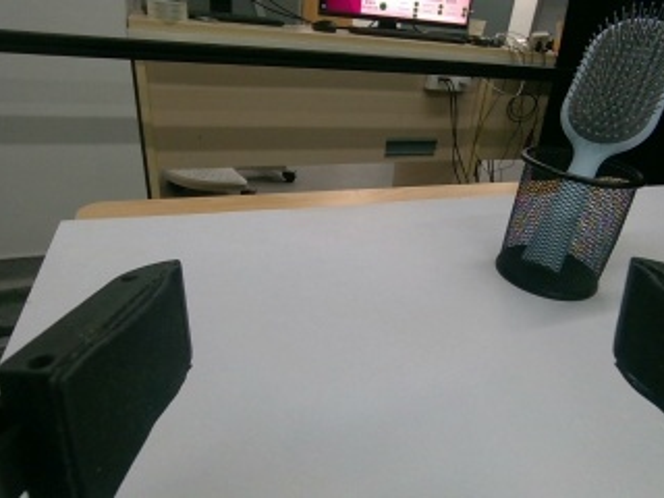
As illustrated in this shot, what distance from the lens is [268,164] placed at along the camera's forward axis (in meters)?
1.529

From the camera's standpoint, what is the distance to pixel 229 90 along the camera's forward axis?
1.362m

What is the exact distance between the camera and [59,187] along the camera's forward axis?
130.1 centimetres

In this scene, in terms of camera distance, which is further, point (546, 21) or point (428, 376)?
point (546, 21)

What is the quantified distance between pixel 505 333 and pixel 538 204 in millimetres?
102

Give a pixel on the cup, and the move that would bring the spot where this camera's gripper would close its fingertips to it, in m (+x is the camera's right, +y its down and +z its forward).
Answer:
[567, 233], offset (0.157, -0.019, 0.208)

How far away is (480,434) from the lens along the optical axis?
0.222m

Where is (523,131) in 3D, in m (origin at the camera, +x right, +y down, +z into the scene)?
(0.760, -0.464, 1.744)

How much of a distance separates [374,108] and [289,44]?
369 millimetres

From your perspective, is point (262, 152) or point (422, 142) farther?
point (422, 142)

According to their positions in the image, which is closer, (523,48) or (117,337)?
(117,337)

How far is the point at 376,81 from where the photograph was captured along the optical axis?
148.9 centimetres

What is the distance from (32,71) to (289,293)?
1.204 metres

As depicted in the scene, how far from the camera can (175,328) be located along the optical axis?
0.287 feet

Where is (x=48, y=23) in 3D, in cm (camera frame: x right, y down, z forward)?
(-68.4, -54.5, 111.5)

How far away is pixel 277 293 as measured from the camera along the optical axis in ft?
1.061

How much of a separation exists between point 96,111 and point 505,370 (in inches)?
51.54

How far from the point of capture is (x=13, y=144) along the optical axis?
121.7 cm
